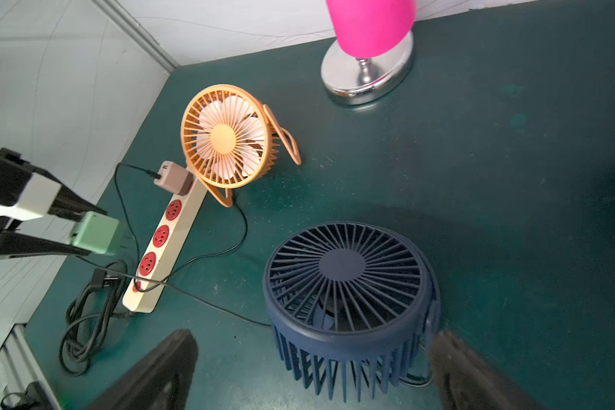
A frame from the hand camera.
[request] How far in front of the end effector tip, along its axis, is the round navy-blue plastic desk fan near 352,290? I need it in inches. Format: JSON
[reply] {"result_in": 3.0}
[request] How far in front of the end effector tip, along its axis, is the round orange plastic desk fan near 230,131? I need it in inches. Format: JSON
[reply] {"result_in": 11.3}
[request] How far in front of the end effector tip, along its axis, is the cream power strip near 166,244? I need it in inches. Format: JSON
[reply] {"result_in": 10.8}
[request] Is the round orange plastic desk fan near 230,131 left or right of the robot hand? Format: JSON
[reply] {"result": "left"}
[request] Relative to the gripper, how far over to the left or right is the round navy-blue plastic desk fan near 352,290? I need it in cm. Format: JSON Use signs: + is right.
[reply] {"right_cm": 3.3}
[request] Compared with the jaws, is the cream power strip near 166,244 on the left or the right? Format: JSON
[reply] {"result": "left"}
